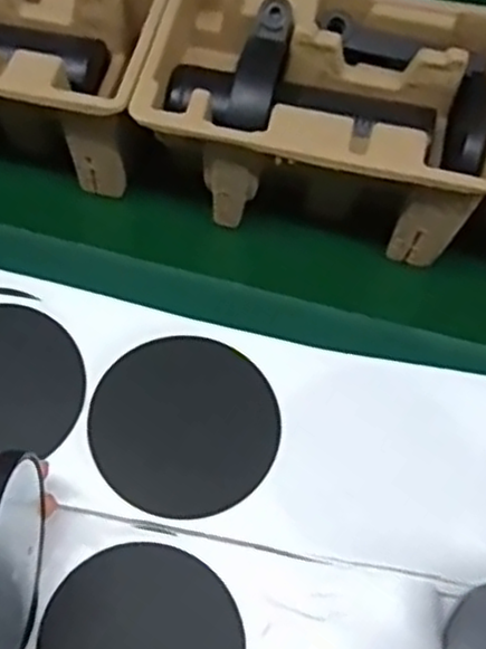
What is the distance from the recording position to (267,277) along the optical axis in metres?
0.595

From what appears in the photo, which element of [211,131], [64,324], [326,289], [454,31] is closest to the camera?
[64,324]

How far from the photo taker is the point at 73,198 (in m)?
0.601

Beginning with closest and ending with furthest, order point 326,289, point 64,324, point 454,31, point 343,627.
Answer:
point 343,627 < point 64,324 < point 454,31 < point 326,289

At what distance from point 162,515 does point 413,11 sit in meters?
0.365

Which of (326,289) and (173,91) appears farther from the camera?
(326,289)

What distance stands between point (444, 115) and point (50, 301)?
11.42 inches

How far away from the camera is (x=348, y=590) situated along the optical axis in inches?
14.52

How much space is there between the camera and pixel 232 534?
37.8 centimetres

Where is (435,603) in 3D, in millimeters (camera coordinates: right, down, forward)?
(87, 128, 366)

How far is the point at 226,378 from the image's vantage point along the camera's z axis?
0.410 meters

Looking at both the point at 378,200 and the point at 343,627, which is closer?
the point at 343,627

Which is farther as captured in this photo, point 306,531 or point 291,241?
point 291,241

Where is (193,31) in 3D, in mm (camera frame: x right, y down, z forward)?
(-35, -200, 554)

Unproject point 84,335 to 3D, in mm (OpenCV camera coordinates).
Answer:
(-85, 6, 414)

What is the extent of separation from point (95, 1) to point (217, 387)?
0.944ft

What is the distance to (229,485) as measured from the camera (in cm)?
38.6

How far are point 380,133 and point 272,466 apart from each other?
0.708ft

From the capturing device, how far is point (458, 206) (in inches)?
19.74

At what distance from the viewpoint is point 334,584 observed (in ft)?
1.214

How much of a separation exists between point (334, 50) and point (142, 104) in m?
0.132

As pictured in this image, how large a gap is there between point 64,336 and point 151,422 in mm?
66

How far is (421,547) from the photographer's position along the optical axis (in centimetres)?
37.7
